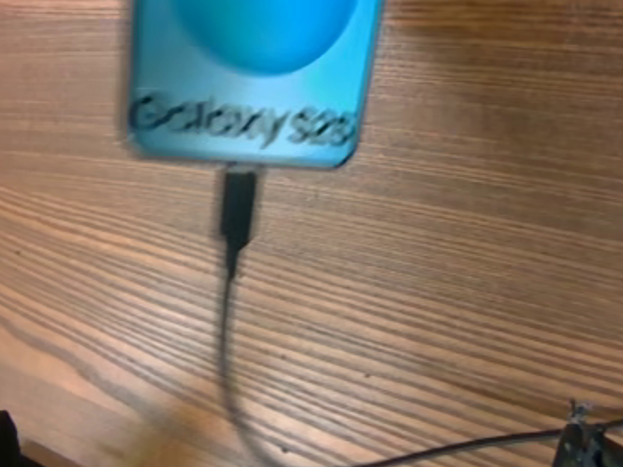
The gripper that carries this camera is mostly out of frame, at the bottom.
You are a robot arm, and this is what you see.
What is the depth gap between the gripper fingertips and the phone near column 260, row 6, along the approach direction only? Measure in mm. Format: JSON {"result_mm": 82}
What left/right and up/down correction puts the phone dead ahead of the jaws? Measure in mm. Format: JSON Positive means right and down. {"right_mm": -7, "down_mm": -68}
